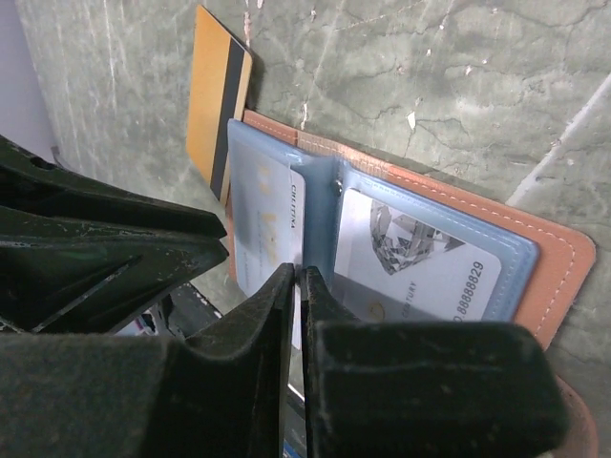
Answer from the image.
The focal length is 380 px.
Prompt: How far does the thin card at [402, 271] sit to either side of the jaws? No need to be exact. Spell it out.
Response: three centimetres to the right

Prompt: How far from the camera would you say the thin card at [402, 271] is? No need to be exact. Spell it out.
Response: twelve centimetres

